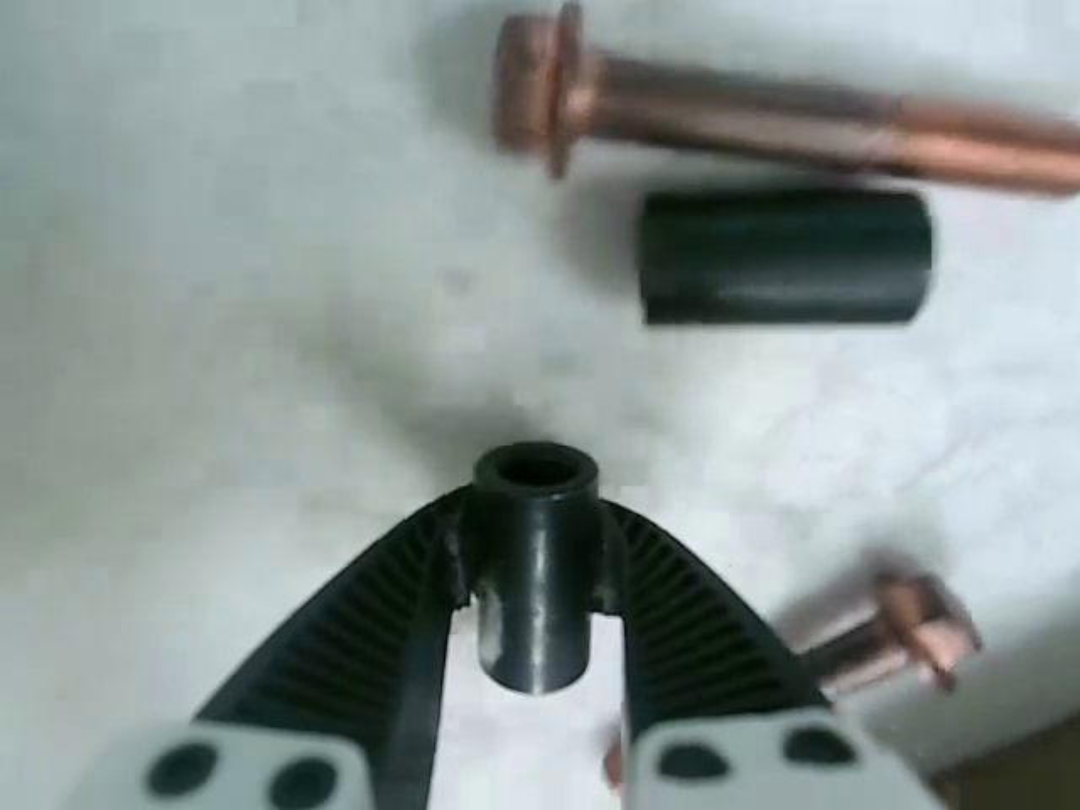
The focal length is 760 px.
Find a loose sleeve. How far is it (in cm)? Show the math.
Location: (785, 253)
Endpoints: (637, 256), (934, 256)
Size in the image = 934 - 637 = 297 px
True size: about 3.6 cm
Depth = focal length * true size / size in the image = 760 * 3.6 / 297 = 9.2 cm
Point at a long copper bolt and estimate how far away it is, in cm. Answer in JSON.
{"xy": [777, 118], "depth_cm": 9.2}
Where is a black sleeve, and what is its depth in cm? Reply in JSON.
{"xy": [537, 591], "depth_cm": 11.1}
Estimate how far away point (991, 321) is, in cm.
10.9
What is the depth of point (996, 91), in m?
0.096
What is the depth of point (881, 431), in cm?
11.7
